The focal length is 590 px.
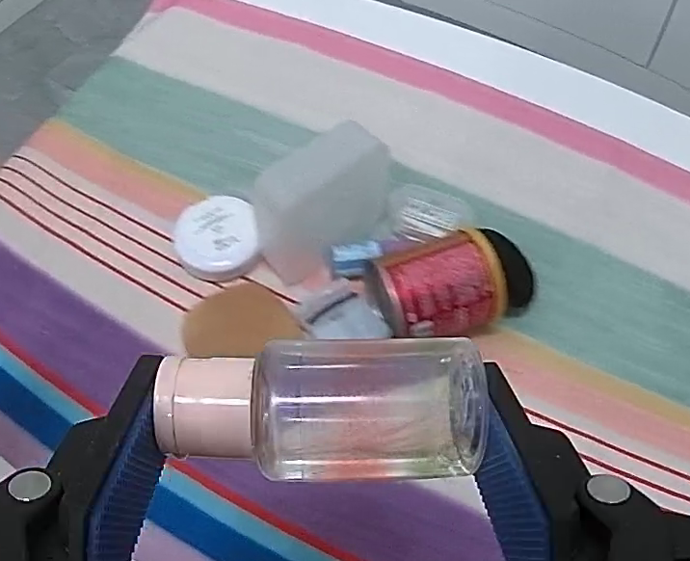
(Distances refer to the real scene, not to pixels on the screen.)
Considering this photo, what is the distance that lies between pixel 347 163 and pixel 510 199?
146 millimetres

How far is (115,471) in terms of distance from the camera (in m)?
0.082

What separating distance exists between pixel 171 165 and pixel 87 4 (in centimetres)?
113.2

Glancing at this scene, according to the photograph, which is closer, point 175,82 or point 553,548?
point 553,548

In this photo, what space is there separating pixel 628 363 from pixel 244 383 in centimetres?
31.0

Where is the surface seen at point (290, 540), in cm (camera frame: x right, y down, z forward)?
(-2.7, 13.6, 28.8)

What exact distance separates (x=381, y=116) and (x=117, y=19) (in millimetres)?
1053

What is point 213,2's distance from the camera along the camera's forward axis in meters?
0.503

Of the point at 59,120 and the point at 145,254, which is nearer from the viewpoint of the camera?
the point at 145,254

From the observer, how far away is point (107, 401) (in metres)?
0.319

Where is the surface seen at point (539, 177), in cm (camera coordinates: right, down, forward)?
(14.2, -7.2, 41.2)

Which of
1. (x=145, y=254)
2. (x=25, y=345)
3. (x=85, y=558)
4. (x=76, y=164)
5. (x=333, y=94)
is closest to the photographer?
(x=85, y=558)

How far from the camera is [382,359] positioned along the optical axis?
0.354 feet

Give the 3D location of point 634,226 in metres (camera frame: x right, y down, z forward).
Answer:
(0.211, -0.035, 0.394)

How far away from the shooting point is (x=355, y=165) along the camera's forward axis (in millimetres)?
314

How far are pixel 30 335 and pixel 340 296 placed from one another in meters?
0.195

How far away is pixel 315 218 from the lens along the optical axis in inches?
12.67

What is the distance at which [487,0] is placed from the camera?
1129 millimetres

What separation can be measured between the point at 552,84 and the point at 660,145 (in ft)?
0.351

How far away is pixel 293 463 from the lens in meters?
0.104

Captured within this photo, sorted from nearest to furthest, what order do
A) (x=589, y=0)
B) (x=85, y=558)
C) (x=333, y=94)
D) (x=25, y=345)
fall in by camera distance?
(x=85, y=558) → (x=25, y=345) → (x=333, y=94) → (x=589, y=0)

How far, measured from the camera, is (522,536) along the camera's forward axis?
3.23 inches

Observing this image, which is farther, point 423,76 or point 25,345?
point 423,76
